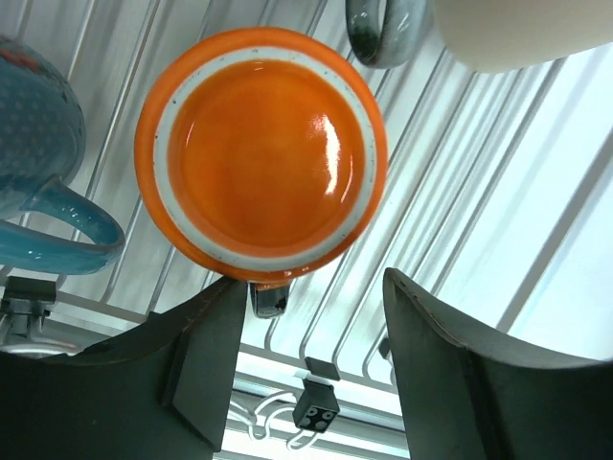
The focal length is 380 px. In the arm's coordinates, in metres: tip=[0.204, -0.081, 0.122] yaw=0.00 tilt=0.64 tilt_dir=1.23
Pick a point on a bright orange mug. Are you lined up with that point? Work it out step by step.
Bright orange mug: pixel (261, 146)
Spot straight below the gripper: (275, 216)
Offset right in the picture ≈ -0.020 m
Offset up in the picture ≈ 0.052 m
Picture right, in the arm's axes = (cos(yaw), sin(yaw)) = (cos(0.00), sin(0.00)) = (1.000, 0.000)
Picture up, in the arm's axes = (-sin(yaw), cos(yaw)) = (0.000, 1.000)
Move = offset right × picture right + offset up × picture up = -0.020 × (1.000, 0.000) + 0.052 × (0.000, 1.000) = (-0.020, 0.052) m
Target = tip + move = (0.204, -0.081) + (-0.020, 0.052) = (0.184, -0.029) m
Length of the move = √((-0.020)² + 0.052²) = 0.056 m
Lined up (within 0.02 m)? 0.056 ≥ 0.02, so no
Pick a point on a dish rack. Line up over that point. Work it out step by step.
Dish rack: pixel (492, 218)
Spot straight below the gripper: (275, 216)
Offset right in the picture ≈ 0.173 m
Offset up in the picture ≈ -0.012 m
Picture right, in the arm's axes = (cos(yaw), sin(yaw)) = (cos(0.00), sin(0.00)) = (1.000, 0.000)
Picture up, in the arm's axes = (-sin(yaw), cos(yaw)) = (0.000, 1.000)
Move = offset right × picture right + offset up × picture up = 0.173 × (1.000, 0.000) + (-0.012) × (0.000, 1.000) = (0.173, -0.012) m
Target = tip + move = (0.204, -0.081) + (0.173, -0.012) = (0.377, -0.093) m
Length of the move = √(0.173² + (-0.012)²) = 0.173 m
Lined up before the move (within 0.02 m)? 0.173 ≥ 0.02, so no
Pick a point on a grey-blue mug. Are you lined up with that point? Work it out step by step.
Grey-blue mug: pixel (41, 115)
Spot straight below the gripper: (275, 216)
Offset right in the picture ≈ -0.098 m
Offset up in the picture ≈ 0.063 m
Picture right, in the arm's axes = (cos(yaw), sin(yaw)) = (cos(0.00), sin(0.00)) = (1.000, 0.000)
Picture up, in the arm's axes = (-sin(yaw), cos(yaw)) = (0.000, 1.000)
Move = offset right × picture right + offset up × picture up = -0.098 × (1.000, 0.000) + 0.063 × (0.000, 1.000) = (-0.098, 0.063) m
Target = tip + move = (0.204, -0.081) + (-0.098, 0.063) = (0.106, -0.018) m
Length of the move = √((-0.098)² + 0.063²) = 0.117 m
Lined up (within 0.02 m)? 0.117 ≥ 0.02, so no
